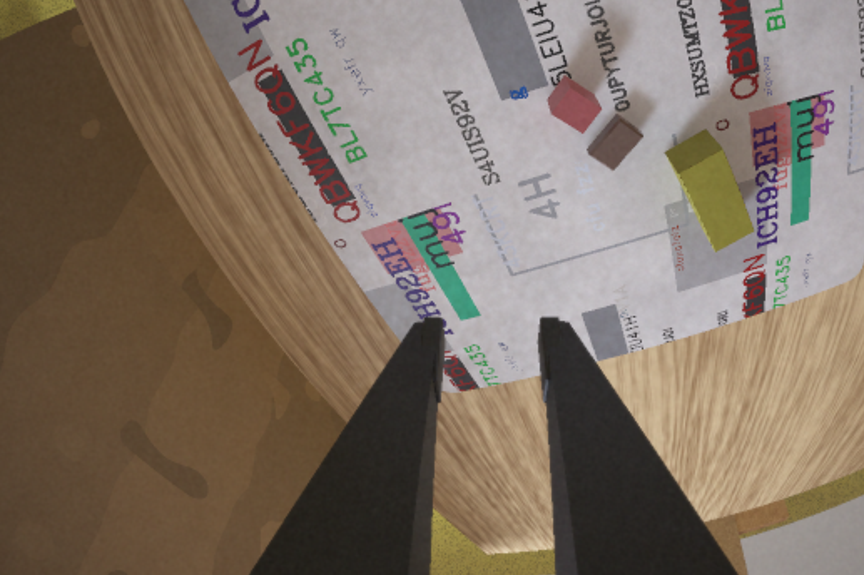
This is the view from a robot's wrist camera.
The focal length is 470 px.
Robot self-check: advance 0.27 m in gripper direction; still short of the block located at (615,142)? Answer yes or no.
no
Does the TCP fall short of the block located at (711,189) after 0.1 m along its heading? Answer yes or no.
yes
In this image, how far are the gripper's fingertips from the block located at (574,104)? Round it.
0.17 m
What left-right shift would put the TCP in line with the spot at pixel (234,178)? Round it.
left 0.19 m
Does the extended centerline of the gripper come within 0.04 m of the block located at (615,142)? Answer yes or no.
no
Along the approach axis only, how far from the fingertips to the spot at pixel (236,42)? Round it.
0.19 m
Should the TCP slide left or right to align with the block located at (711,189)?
right
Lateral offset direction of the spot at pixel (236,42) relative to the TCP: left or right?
left
